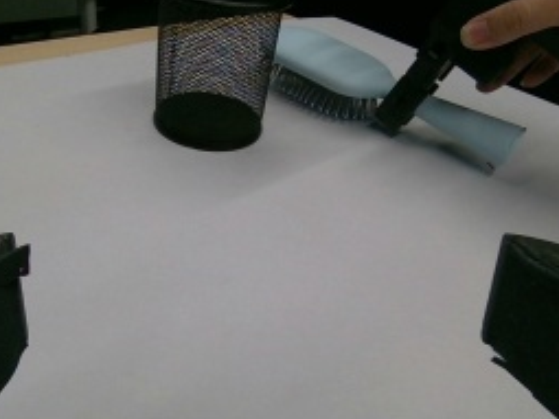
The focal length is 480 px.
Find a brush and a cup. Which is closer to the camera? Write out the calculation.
Brush: pixel (332, 77), depth ≈ 37.5 cm
Cup: pixel (218, 20), depth ≈ 27.8 cm
Depths: 27.8 < 37.5
Closer to the camera: cup
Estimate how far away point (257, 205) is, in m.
0.298
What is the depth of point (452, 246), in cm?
29.2
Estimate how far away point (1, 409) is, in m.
0.177
